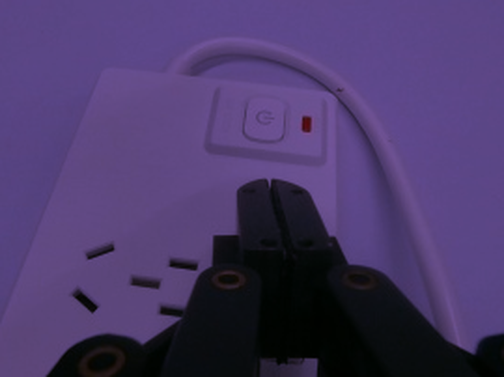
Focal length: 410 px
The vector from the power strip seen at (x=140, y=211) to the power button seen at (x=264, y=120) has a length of 49 millimeters.
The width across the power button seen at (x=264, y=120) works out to 13 millimeters.
